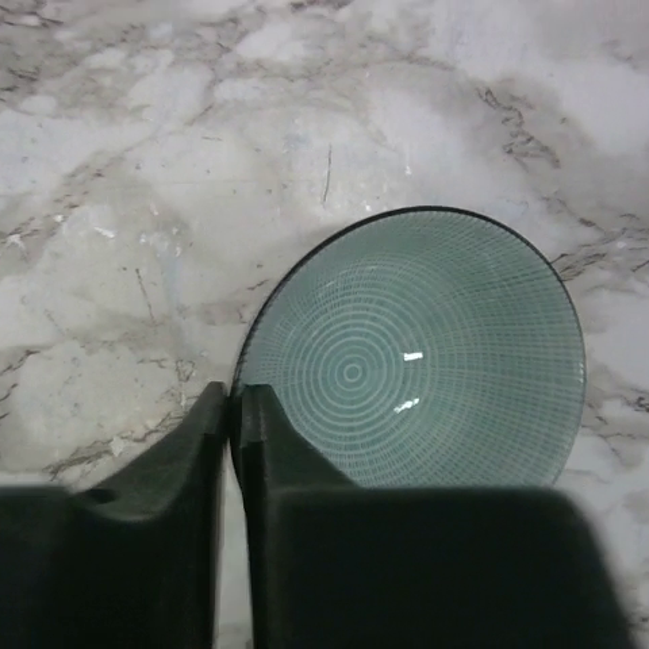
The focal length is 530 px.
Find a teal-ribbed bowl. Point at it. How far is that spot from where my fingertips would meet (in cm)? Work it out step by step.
Where the fingertips would meet: at (236, 392), depth ≈ 14.9 cm
Teal-ribbed bowl: at (415, 348), depth ≈ 17.0 cm
Ahead = object depth − fingertip depth = 17.0 − 14.9 = 2.1 cm
Right of the fingertips ≈ 5.6 cm
Down from the fingertips ≈ -1.1 cm
Distance = √(ahead² + right² + down²) = √(2.1² + 5.6² + (-1.1)²) = 6.1 cm
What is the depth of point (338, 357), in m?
0.167
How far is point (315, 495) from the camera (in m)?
0.034
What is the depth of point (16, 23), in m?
0.192
